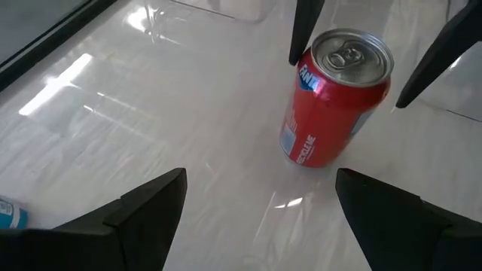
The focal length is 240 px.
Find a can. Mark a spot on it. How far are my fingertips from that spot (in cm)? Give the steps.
Where the fingertips would meet: pixel (265, 180), depth: about 11.0 cm
Can: pixel (336, 98), depth: about 15.8 cm
Forward = object depth - fingertip depth = 15.8 - 11.0 = 4.8 cm
Right of the fingertips: about 5.1 cm
Down from the fingertips: about -4.5 cm
Total distance = sqrt(forward^2 + right^2 + down^2) = sqrt(4.8^2 + 5.1^2 + (-4.5)^2) = 8.3 cm
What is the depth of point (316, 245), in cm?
21.9
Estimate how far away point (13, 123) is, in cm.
28.2
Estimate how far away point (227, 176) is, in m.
0.25
